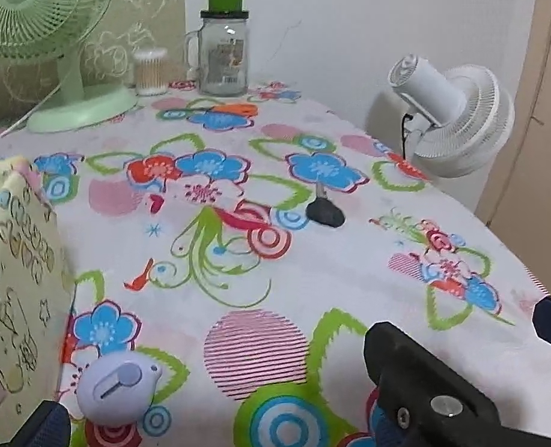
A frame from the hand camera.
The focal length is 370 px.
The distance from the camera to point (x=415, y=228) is 303 millimeters.
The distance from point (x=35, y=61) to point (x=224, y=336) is 415 millimeters.
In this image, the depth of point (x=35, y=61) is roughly 359 millimeters.
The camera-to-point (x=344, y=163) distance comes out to 387 millimeters.
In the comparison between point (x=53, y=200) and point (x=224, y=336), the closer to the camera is point (x=224, y=336).
